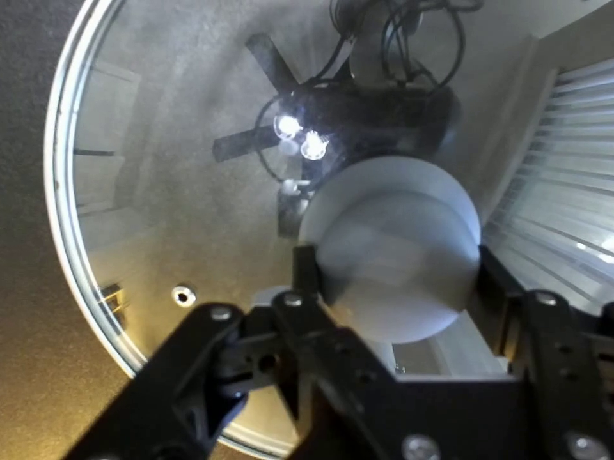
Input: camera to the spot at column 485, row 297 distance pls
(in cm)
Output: About 14.7 cm
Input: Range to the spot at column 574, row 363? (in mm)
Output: About 92 mm
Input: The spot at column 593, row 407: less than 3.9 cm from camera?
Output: No
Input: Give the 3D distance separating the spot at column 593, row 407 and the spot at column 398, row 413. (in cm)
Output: About 3.3 cm
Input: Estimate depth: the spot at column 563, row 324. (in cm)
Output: About 11.0 cm
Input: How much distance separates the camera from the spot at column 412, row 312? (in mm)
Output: About 148 mm
